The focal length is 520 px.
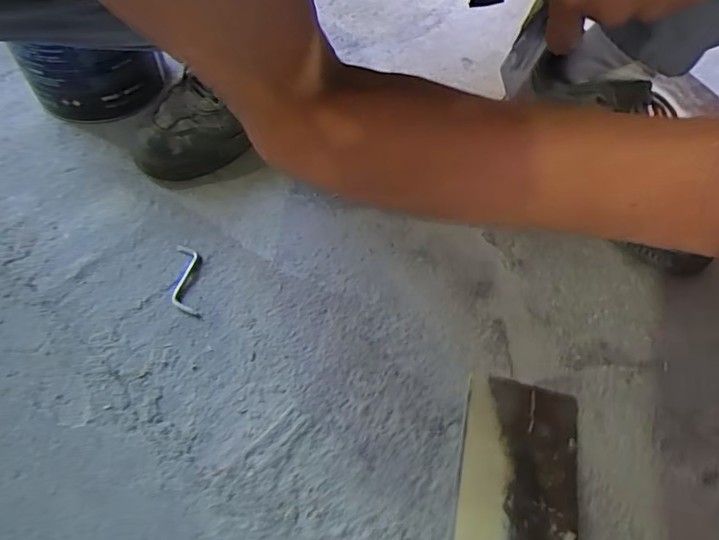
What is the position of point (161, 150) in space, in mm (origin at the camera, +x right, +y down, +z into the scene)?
(-202, -122, 532)

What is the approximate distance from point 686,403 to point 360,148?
35.3 centimetres

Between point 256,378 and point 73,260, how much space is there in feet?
0.731

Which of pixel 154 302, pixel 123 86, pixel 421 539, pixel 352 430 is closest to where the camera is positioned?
pixel 421 539

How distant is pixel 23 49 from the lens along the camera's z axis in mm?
522

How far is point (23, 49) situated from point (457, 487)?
0.576 meters

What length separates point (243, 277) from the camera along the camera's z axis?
0.480 m

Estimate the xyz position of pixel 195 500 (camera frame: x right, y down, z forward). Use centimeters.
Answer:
(-11.5, 16.1, 36.5)

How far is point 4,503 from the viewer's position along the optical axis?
0.351 m

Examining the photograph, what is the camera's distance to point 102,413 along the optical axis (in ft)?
1.295

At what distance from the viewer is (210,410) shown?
403mm

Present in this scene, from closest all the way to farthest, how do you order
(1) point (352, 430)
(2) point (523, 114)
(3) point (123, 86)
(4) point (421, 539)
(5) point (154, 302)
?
(2) point (523, 114), (4) point (421, 539), (1) point (352, 430), (5) point (154, 302), (3) point (123, 86)

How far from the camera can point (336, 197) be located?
0.538 metres

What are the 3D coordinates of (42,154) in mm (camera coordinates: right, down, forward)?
(-353, -129, 579)

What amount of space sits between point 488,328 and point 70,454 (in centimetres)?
34.4

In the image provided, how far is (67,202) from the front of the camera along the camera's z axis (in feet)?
1.747

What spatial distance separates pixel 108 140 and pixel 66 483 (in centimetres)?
37.5

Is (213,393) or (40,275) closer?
(213,393)

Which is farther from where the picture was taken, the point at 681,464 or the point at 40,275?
the point at 40,275

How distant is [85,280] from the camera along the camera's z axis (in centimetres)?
46.7

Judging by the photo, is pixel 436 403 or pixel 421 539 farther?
pixel 436 403

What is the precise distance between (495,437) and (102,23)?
384 mm

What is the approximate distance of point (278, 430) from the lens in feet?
1.299
